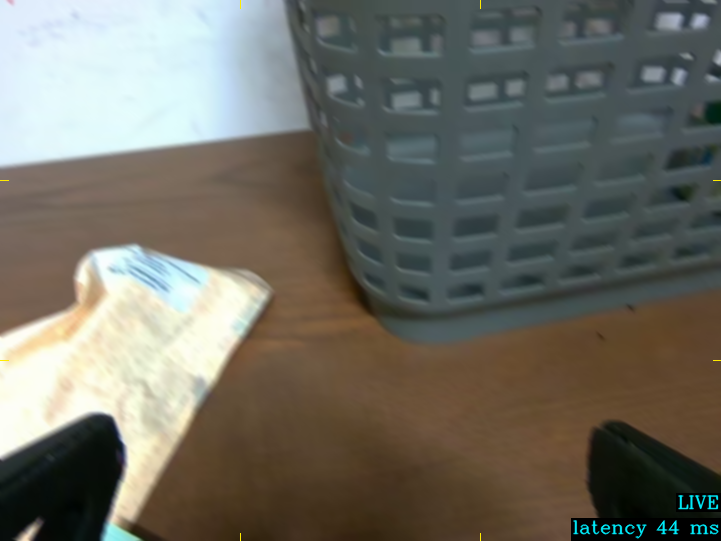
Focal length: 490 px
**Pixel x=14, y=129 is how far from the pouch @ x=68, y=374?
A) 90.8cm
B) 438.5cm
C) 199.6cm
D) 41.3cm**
D)

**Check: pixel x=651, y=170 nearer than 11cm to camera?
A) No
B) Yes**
A)

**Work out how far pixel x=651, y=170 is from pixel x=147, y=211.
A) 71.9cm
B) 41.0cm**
B)

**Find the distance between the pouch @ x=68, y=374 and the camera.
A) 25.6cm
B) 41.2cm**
A)

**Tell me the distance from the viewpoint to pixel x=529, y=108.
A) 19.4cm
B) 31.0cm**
A)

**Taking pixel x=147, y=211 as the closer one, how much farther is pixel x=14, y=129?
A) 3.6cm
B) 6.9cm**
B)

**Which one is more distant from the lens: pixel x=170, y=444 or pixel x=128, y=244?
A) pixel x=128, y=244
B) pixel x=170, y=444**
A)

